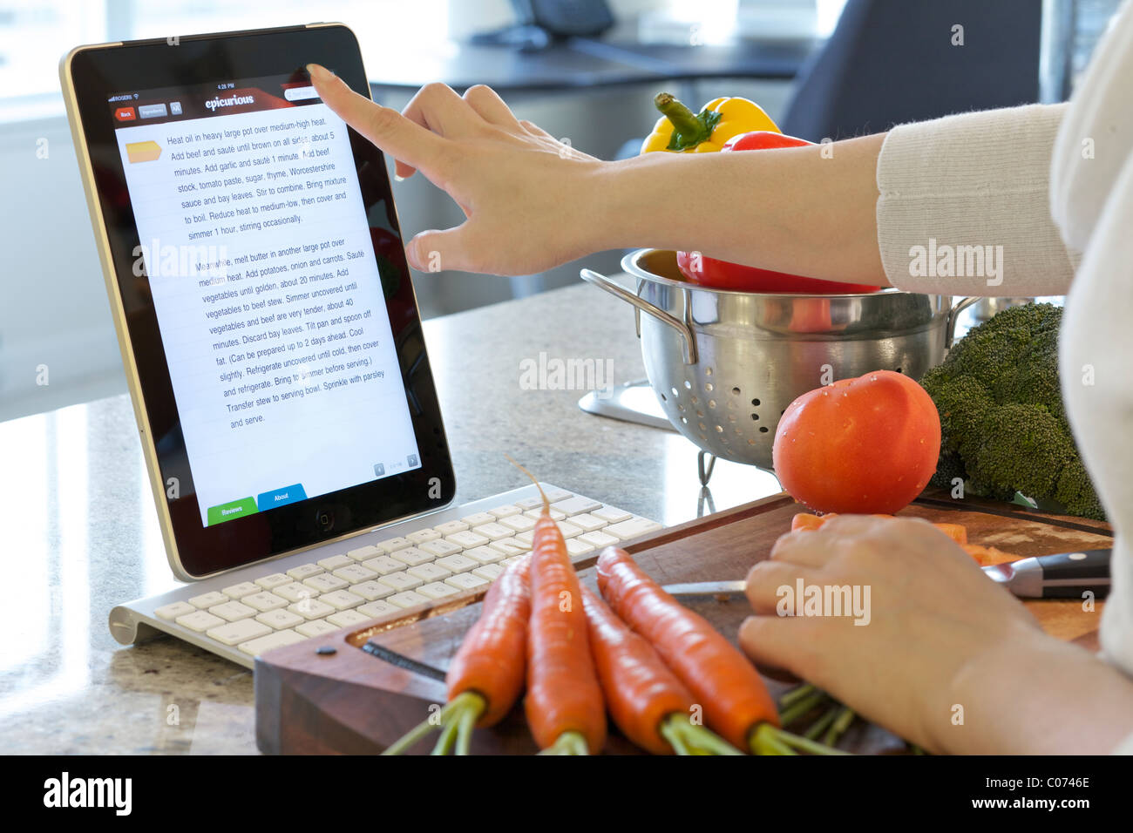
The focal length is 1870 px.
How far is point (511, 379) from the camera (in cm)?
127.6
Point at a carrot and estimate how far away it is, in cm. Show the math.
Location: (559, 651)
Edge pixels: (525, 470), (571, 753)
Span in the image = sqrt((571 - 525)^2 + (753 - 470)^2) = 287 px
Physical span: about 11.0 cm
Depth = focal length * physical span / span in the image = 1870 * 11.0 / 287 = 71.7 cm
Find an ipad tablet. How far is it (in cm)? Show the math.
Location: (255, 291)
Edge pixels: (187, 37), (323, 541)
Span in the image = sqrt((323 - 187)^2 + (541 - 37)^2) = 522 px
Physical span: about 25.2 cm
Depth = focal length * physical span / span in the image = 1870 * 25.2 / 522 = 90.3 cm
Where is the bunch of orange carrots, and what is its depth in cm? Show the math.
Location: (603, 667)
Edge pixels: (467, 639), (834, 752)
Span in the image = sqrt((834 - 467)^2 + (752 - 639)^2) = 384 px
Physical span: about 14.6 cm
Depth = focal length * physical span / span in the image = 1870 * 14.6 / 384 = 71.1 cm
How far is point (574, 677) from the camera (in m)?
0.706
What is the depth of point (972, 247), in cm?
89.6
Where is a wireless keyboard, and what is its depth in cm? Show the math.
Location: (369, 575)
Edge pixels: (119, 638), (658, 524)
Span in the image = sqrt((658 - 119)^2 + (638 - 524)^2) = 551 px
Physical span: about 25.7 cm
Depth = focal length * physical span / span in the image = 1870 * 25.7 / 551 = 87.2 cm
